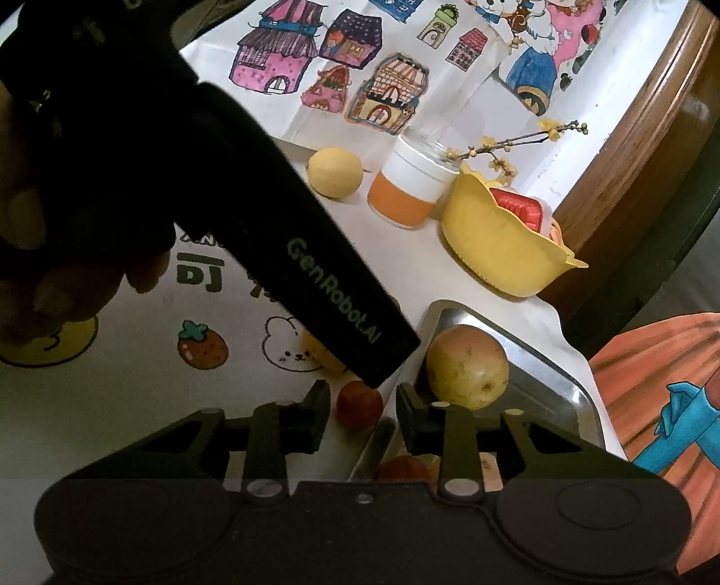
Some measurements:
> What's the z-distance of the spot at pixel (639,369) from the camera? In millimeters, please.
488 mm
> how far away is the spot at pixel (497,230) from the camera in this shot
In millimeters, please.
336 mm
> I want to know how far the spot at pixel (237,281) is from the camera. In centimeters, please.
19.7 cm
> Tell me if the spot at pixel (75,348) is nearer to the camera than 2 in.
no
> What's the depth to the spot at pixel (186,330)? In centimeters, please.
15.4 cm
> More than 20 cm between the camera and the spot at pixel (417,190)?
yes
